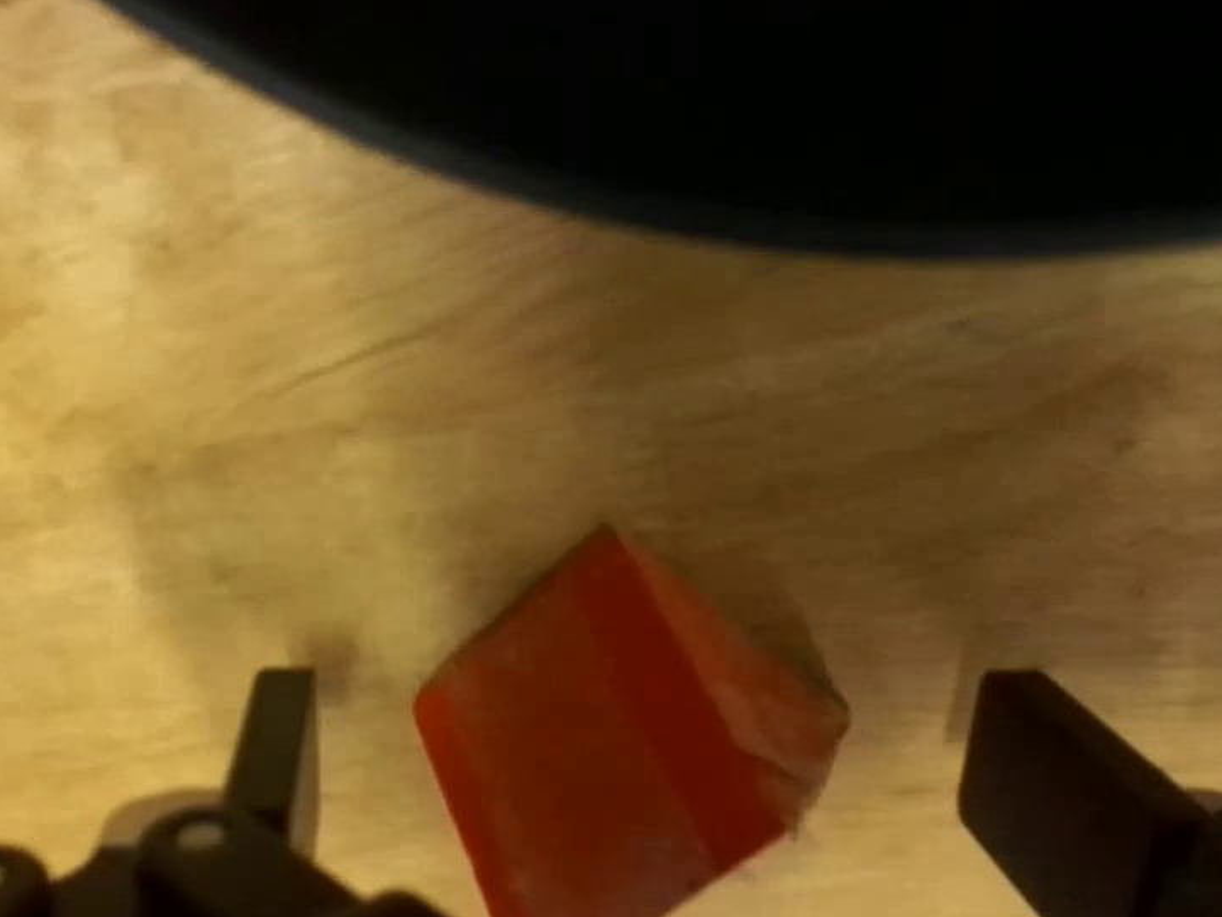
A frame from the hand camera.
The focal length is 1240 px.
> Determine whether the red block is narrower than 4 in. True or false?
True
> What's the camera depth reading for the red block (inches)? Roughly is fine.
6 in
